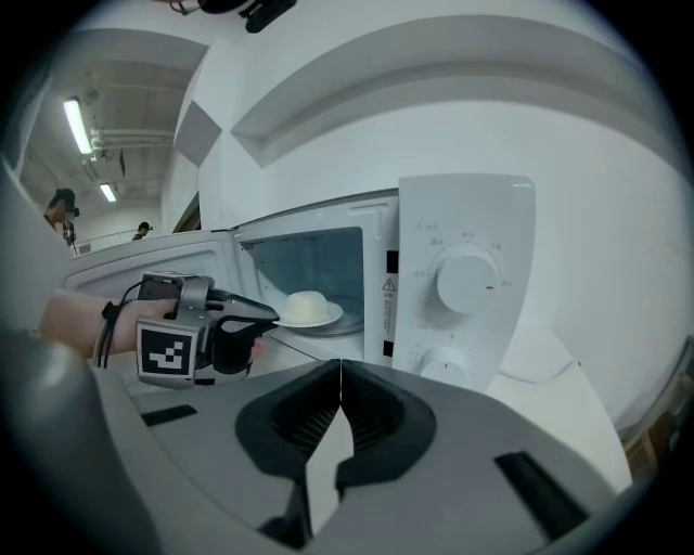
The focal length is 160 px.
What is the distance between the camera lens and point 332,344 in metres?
0.281

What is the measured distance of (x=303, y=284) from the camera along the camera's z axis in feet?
1.600

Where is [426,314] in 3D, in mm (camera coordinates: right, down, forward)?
(63, 29, 119)

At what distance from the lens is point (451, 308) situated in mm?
93

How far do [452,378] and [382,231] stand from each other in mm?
142

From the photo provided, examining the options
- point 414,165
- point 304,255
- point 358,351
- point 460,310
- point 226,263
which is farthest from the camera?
point 304,255

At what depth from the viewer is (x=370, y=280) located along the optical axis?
172mm

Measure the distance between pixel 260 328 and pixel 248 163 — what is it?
74.9 cm

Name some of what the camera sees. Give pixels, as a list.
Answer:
- white plate (316, 318)

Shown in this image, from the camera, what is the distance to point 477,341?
104mm

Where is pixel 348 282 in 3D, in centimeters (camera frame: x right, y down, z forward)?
(0.6, 1.3, 46.5)

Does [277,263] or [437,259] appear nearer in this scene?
[437,259]

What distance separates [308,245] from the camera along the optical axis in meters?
0.477

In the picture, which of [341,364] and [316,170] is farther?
[316,170]

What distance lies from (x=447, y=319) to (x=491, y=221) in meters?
0.076

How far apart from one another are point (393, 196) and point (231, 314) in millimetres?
227

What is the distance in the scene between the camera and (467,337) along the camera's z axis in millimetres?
107

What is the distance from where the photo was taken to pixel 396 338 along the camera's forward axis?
5.49 inches
